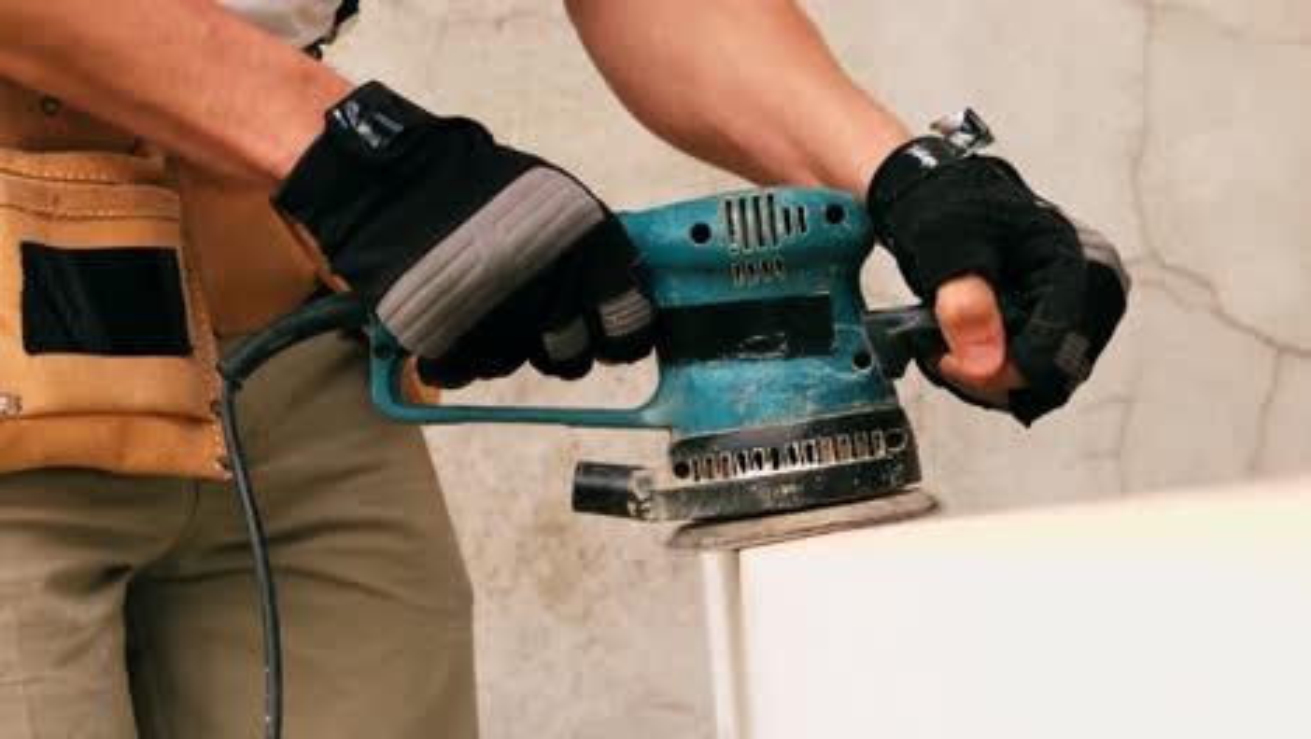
Prompt: What distance separates the black work glove at x=469, y=244 from the camera? [m] Just the number.
Response: 1.29

Prompt: The orbital sander at x=726, y=368 and the black work glove at x=469, y=244: distance? [m] Just the number.
Response: 0.13

Prompt: Work out how far the sander handle at x=920, y=334 is from the camera's viewpoint. [m] Just the number.
Response: 1.35

Prompt: Depth reading at the orbital sander at x=726, y=368? [m] Just the number.
Response: 1.33

Prompt: Distance of the sander base plate at x=802, y=522 from camera < 2.8 m? Yes or no?
Response: Yes.

Prompt: Along the viewing direction, how far away is the point at x=51, y=603? [m] Just the number.
Response: 1.33

Prompt: Which has the larger distance to the camera, the point at x=54, y=261 or the point at x=1141, y=586?
Response: point at x=54, y=261

Prompt: In this picture, how far from the camera is the point at x=785, y=440? [m] Just the number.
Response: 1.31

